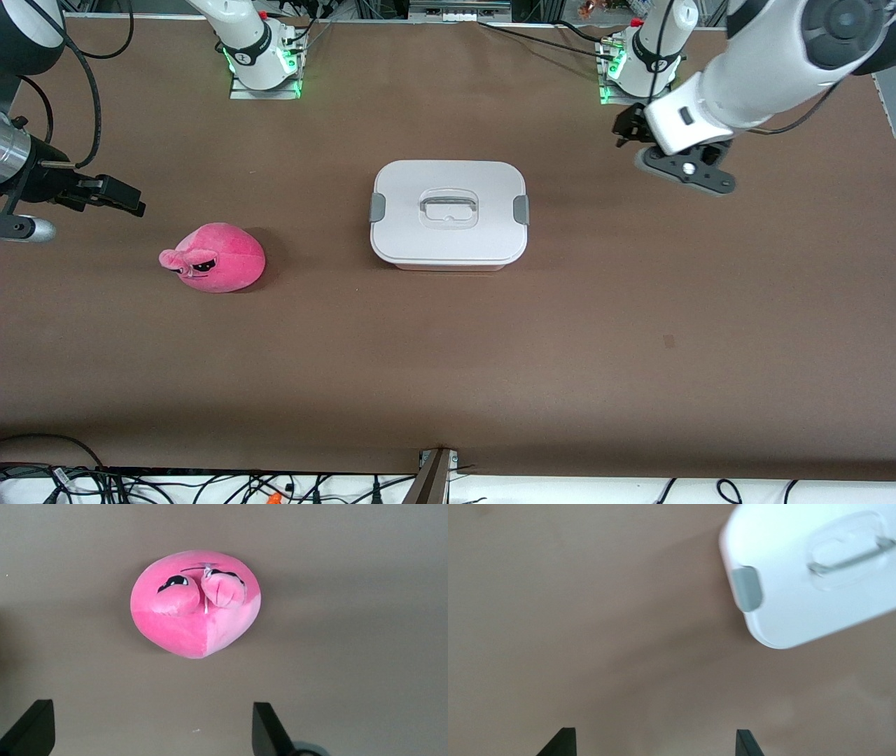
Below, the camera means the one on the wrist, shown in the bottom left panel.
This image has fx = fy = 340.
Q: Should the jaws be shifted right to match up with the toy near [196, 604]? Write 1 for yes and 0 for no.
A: 1
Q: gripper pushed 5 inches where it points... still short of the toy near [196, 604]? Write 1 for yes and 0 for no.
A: 1
